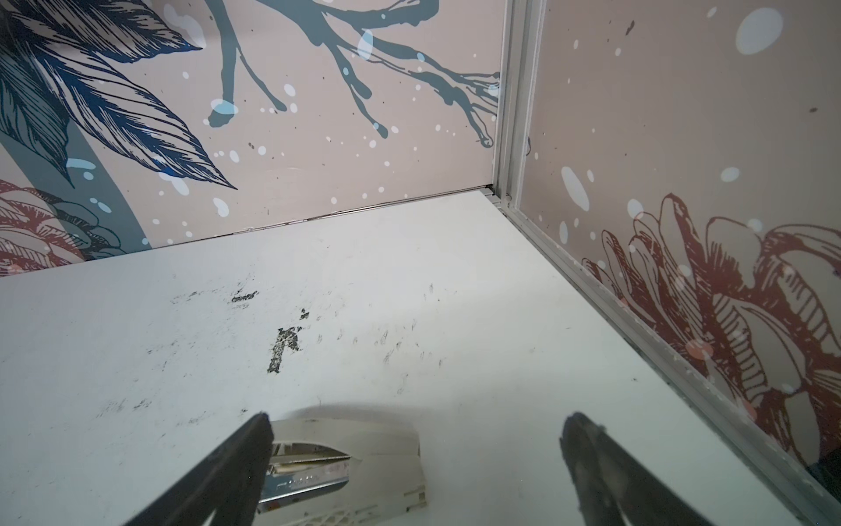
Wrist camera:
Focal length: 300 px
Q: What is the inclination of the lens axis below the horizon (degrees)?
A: 37
